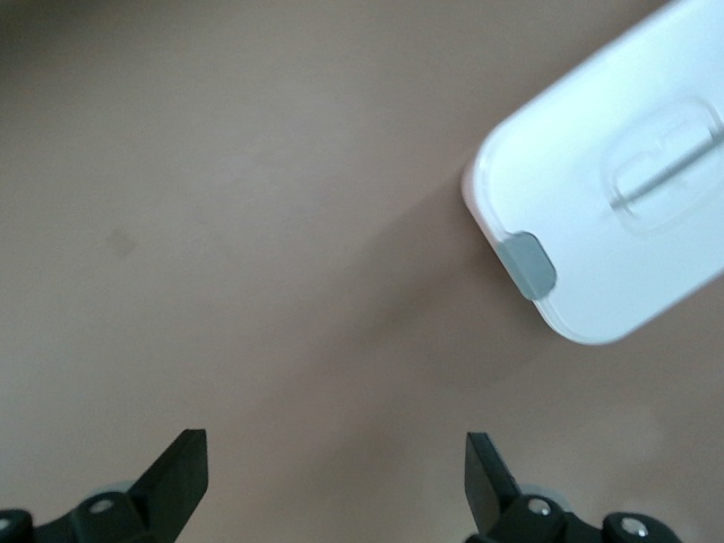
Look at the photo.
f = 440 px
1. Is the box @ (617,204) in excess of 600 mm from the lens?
no
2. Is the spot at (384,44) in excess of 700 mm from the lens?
no
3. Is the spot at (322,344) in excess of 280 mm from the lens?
yes
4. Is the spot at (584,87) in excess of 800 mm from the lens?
no
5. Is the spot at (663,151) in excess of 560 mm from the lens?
no
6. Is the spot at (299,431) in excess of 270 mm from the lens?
yes
